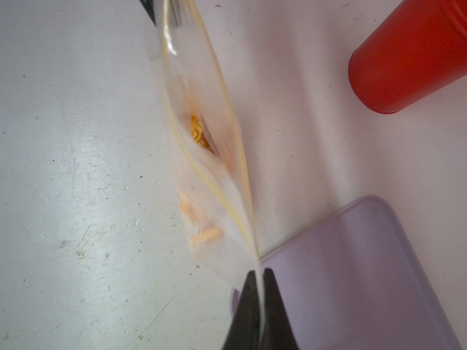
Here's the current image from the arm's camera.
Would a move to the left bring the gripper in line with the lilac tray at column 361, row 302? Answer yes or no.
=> no
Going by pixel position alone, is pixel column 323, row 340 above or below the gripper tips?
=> below
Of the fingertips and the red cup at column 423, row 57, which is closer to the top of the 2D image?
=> the red cup at column 423, row 57
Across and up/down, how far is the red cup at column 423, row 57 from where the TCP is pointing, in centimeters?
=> right 16.3 centimetres, then up 6.9 centimetres
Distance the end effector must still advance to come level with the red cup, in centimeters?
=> about 18.9 centimetres
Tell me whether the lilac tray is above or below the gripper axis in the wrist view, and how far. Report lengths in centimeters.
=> down 18.0 centimetres
